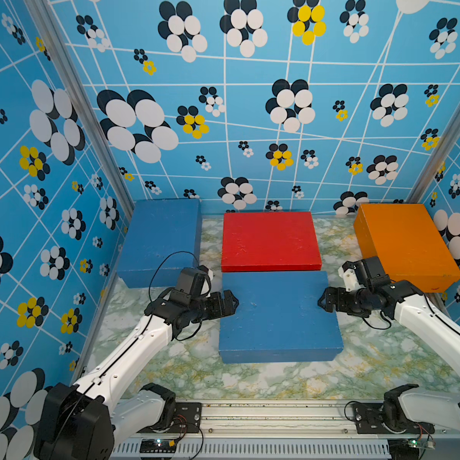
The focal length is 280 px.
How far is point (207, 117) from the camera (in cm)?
93.1
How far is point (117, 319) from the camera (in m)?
0.933
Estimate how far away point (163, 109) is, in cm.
91.2
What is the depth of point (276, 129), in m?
0.969
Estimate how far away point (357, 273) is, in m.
0.696
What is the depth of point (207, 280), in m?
0.677
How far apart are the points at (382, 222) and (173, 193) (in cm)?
84.0
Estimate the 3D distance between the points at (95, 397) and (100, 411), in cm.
2.6
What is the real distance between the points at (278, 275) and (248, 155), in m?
0.462
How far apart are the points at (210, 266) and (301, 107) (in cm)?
63.8
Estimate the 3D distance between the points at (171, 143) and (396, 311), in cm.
87.4
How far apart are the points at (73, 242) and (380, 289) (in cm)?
87.0
